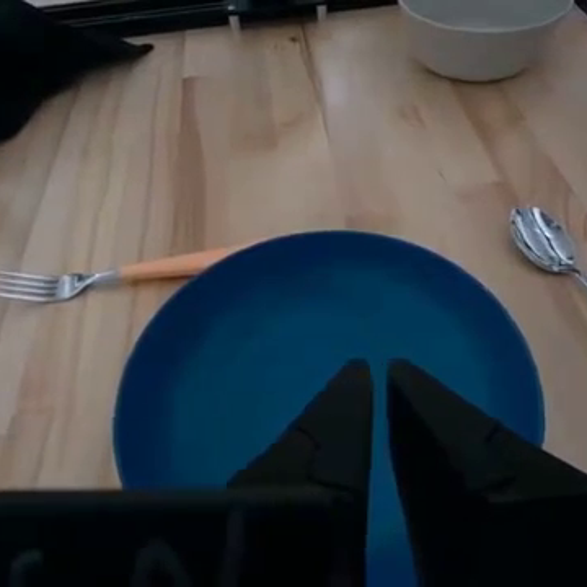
Figure out whether the blue plate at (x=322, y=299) lies left or right of the hand. Format: JSON
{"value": "left"}
Which is closer to the gripper's fingertips, the teal-handled spoon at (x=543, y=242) or the fork? Format: JSON
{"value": "teal-handled spoon"}
Give me the depth of the blue plate. (in centimeters) Format: JSON
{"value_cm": 32.3}
